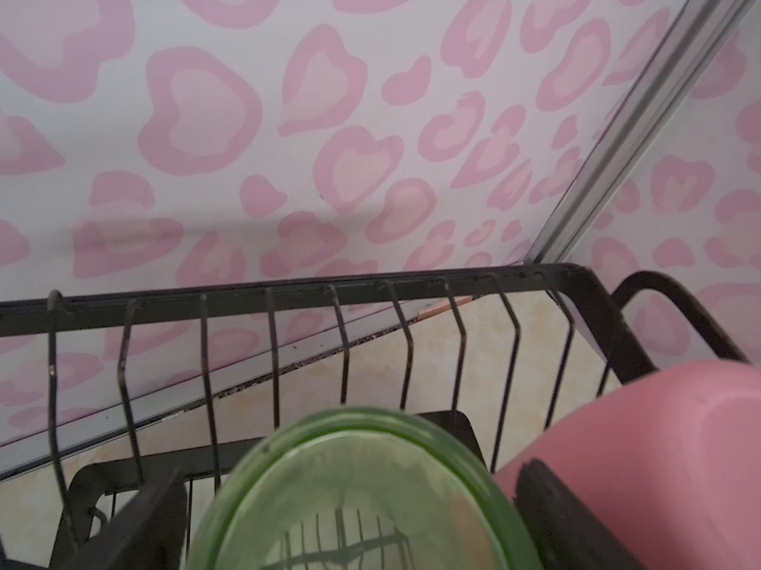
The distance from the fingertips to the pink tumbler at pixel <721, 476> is 74 millimeters.
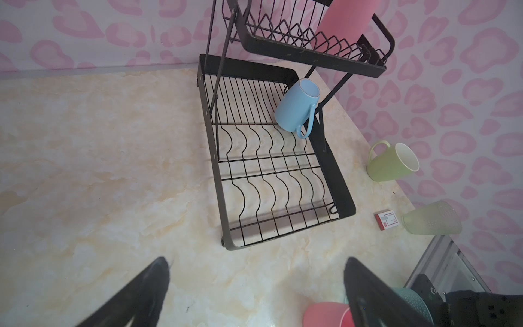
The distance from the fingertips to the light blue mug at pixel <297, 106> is 386 millimeters.
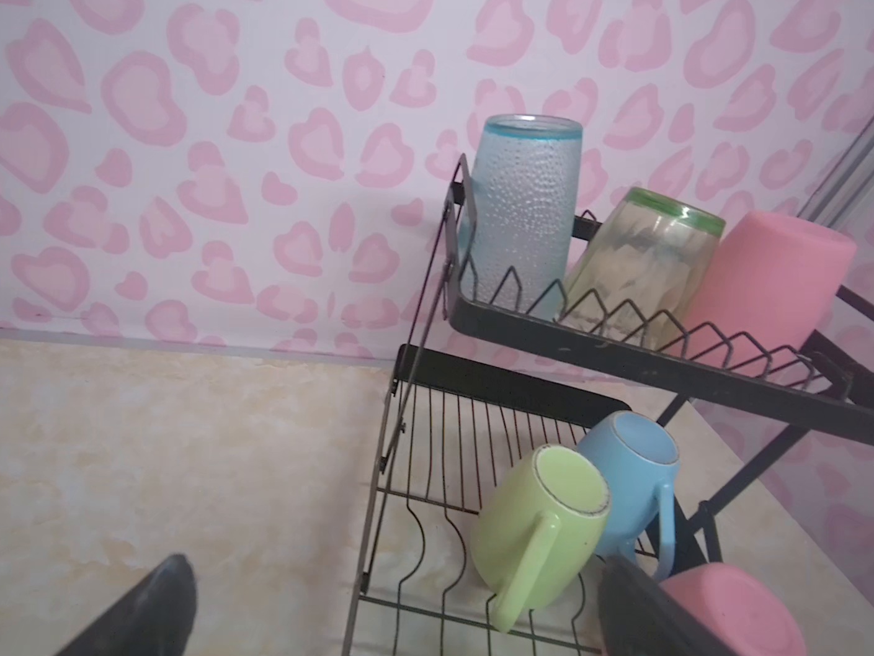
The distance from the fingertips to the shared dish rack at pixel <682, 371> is 191 millimeters.
